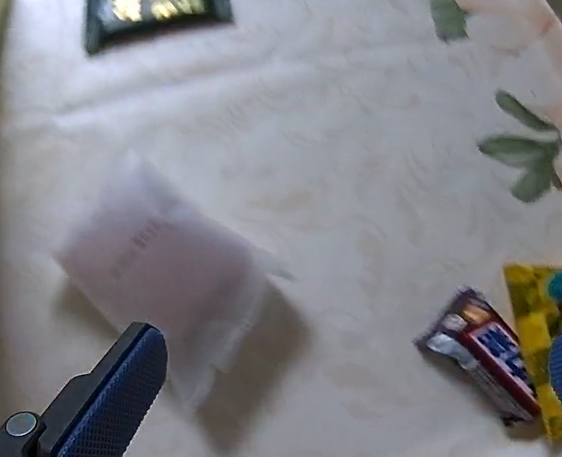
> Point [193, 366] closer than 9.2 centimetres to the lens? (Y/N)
N
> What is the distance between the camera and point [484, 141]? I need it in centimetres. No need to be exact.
roughly 24 centimetres
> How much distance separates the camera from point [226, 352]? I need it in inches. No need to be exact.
roughly 7 inches
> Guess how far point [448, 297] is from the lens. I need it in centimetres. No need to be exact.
roughly 21 centimetres
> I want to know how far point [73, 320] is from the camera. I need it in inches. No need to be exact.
roughly 8 inches
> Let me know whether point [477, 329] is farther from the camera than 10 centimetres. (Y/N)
Y
